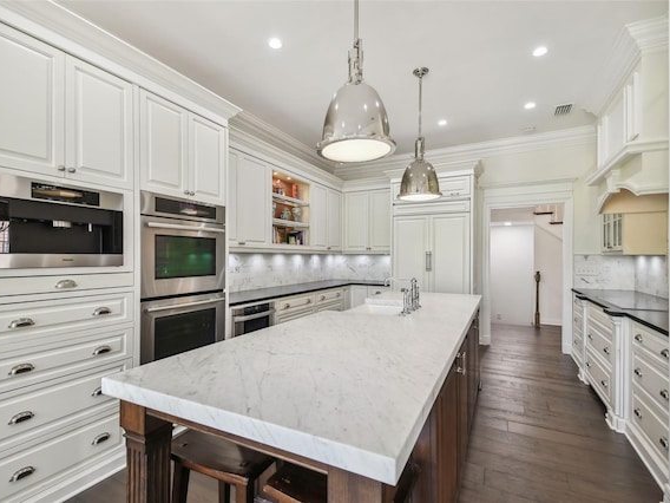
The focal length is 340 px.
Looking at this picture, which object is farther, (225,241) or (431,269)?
(431,269)

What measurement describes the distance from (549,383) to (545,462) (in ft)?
5.22

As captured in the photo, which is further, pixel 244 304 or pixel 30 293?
pixel 244 304

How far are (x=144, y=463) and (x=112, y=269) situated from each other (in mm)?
1391

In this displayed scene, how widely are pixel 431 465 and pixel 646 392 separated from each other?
1.91 metres

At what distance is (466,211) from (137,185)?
3.80 m

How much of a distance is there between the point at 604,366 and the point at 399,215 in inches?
111

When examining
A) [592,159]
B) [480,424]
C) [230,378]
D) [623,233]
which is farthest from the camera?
[592,159]

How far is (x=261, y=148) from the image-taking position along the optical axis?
380cm

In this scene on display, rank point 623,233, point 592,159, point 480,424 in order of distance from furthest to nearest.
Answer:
point 592,159
point 623,233
point 480,424

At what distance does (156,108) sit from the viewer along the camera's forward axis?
7.60 ft

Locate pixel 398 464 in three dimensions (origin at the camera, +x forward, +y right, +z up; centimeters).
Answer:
(64, 12, -40)

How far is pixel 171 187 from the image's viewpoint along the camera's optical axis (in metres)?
2.42

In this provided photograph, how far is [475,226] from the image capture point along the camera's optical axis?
185 inches

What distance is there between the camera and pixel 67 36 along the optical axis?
184cm

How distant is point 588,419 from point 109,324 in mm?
3639

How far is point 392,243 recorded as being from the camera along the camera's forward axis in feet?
16.2

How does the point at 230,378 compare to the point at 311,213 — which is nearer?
the point at 230,378

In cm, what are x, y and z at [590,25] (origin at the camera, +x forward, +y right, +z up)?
(242, 179, 159)

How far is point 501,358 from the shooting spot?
176 inches

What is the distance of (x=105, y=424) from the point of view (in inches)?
80.8

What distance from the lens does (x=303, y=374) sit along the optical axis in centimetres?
109

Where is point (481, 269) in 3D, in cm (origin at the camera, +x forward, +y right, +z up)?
(508, 217, -27)
